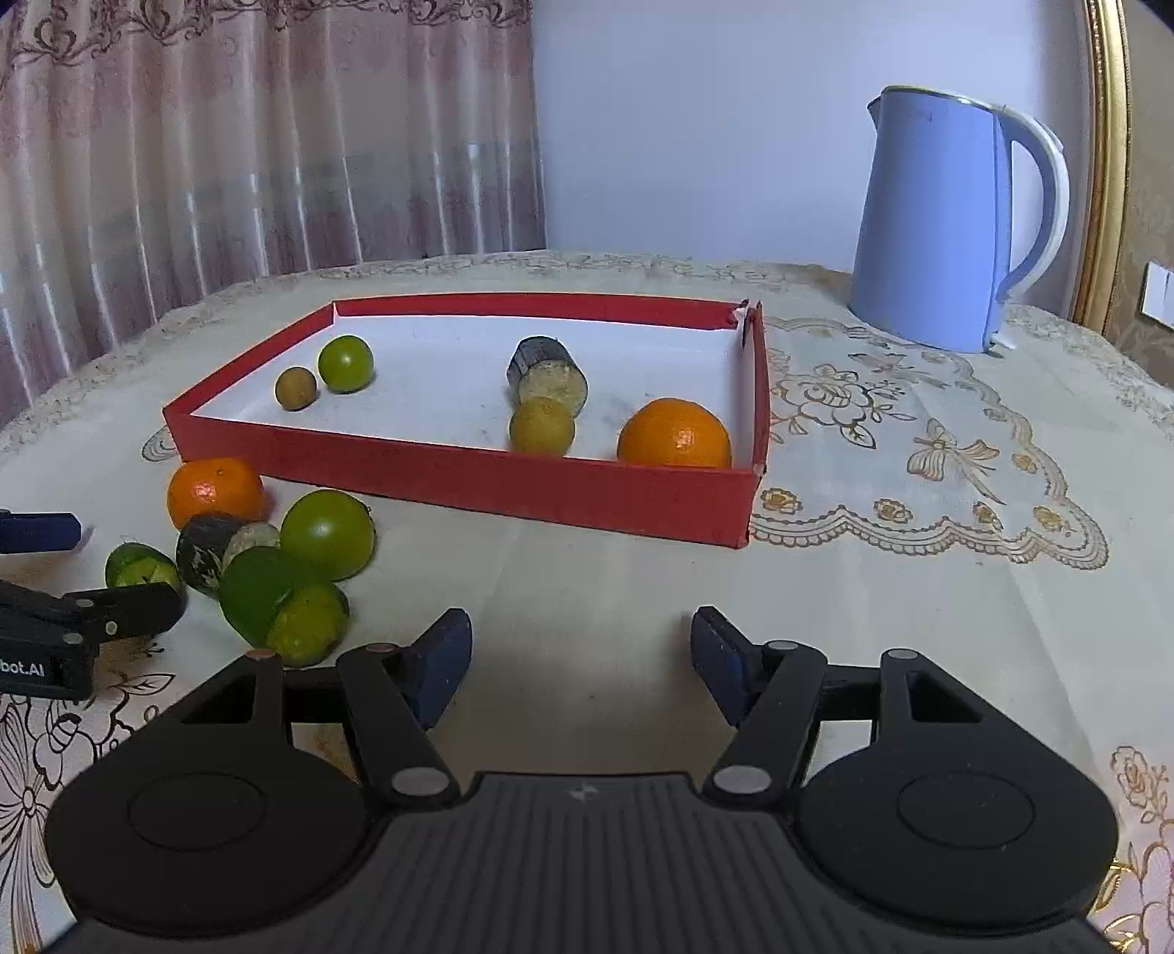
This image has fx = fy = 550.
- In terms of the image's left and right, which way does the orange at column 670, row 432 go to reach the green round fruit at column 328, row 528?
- left
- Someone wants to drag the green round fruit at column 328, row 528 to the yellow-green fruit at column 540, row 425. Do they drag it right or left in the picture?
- right
